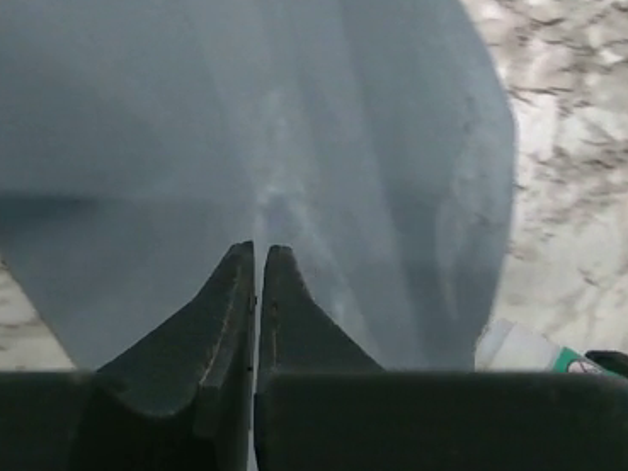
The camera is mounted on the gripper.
What is the depth separation between the grey-blue envelope at pixel (220, 84) and pixel (620, 327), the farther of the two? Tell me briefly. -> About 236 mm.
What is the depth separation between pixel (331, 357) and pixel (521, 199), the farther of the two? Tell me briefly. -> About 200 mm.
What is the depth separation between pixel (125, 215) and pixel (460, 187), the farther of the two? Tell me briefly. -> About 82 mm.
What is the depth separation between pixel (504, 162) and pixel (615, 296), the farther of the two? Tell me briefly. -> About 121 mm.
Straight-line distance, the grey-blue envelope at pixel (220, 84) to pixel (504, 162)? Tell me briefly. -> About 137 mm.
Could you work out the distance between pixel (460, 187) and pixel (615, 296)? Tell me briefly. -> Best guess: 184 mm.
